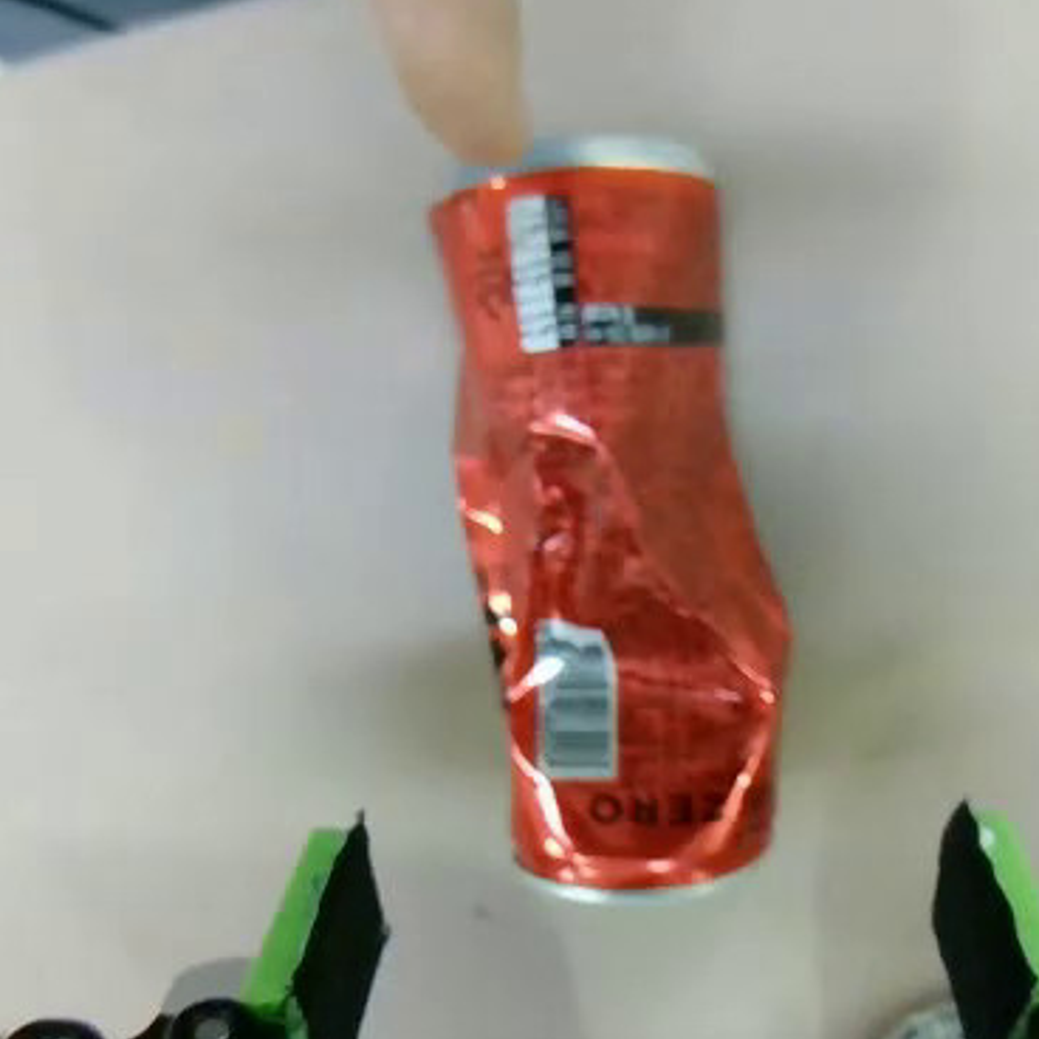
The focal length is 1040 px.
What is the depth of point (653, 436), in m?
0.157
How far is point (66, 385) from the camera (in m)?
0.207
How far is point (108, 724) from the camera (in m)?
0.222
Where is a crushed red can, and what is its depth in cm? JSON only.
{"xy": [631, 605], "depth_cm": 16.4}
